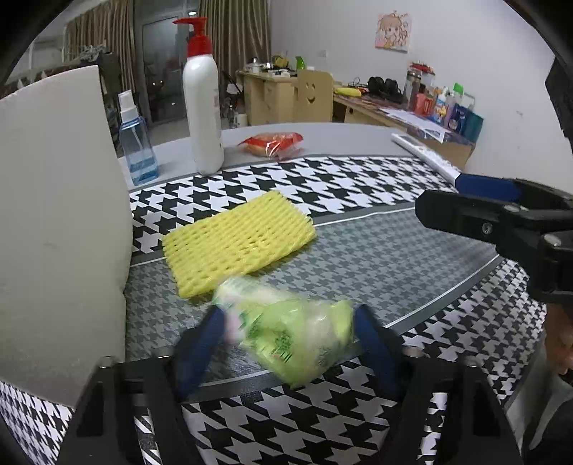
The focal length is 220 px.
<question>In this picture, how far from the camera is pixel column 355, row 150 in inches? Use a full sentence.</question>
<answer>From where the picture was taken, pixel column 355, row 150 is about 12.6 inches away.</answer>
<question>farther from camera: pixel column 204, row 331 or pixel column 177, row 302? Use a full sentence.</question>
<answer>Of the pair pixel column 204, row 331 and pixel column 177, row 302, the one farther out is pixel column 177, row 302.</answer>
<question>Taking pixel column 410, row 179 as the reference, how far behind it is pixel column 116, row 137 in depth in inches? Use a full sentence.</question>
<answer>Pixel column 116, row 137 is farther from the camera than pixel column 410, row 179 by 73.8 inches.</answer>
